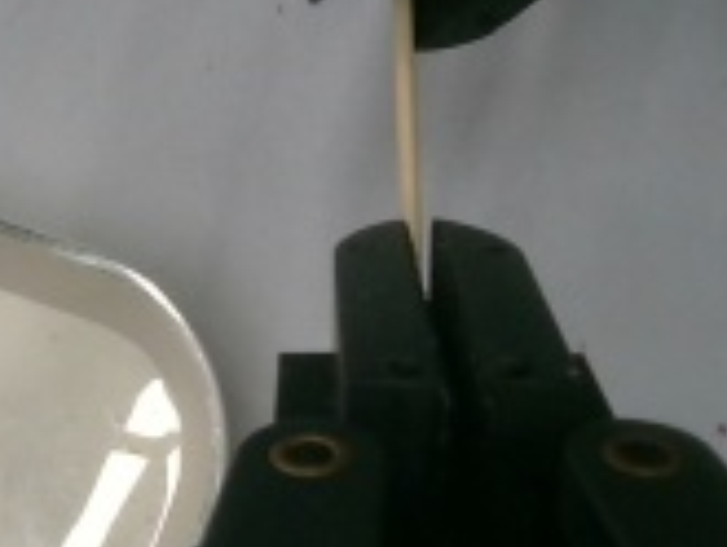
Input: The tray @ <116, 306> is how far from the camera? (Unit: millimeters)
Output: roughly 149 mm
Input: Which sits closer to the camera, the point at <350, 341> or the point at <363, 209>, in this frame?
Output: the point at <350, 341>
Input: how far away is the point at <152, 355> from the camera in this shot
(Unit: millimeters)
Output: roughly 153 mm
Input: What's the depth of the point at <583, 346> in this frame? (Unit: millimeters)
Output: roughly 158 mm
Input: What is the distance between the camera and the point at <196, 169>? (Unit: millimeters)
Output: roughly 164 mm
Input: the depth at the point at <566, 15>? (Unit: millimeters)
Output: roughly 170 mm
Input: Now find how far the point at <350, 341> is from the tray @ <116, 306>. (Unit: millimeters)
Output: roughly 77 mm
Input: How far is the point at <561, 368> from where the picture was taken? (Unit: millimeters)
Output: roughly 79 mm
